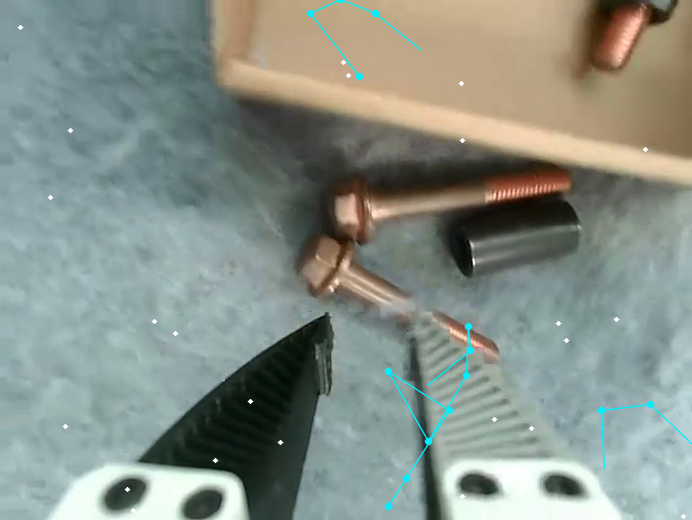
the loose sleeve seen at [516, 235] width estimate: 0.020 meters
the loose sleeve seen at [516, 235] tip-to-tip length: 0.041 meters
